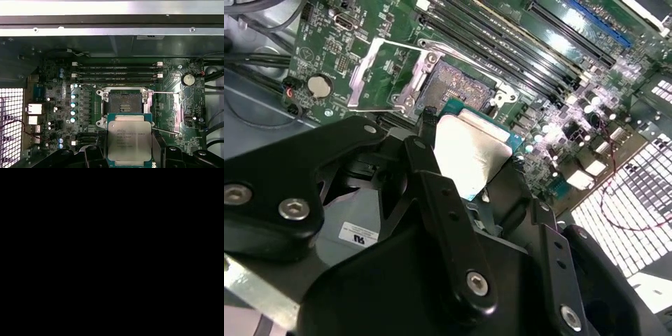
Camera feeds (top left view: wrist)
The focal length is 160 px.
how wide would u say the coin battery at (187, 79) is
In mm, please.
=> about 24 mm
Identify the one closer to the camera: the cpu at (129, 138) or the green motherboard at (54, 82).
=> the cpu
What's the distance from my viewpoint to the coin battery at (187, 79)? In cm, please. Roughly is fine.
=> about 27 cm
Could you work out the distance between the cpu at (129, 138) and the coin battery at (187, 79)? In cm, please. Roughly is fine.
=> about 17 cm
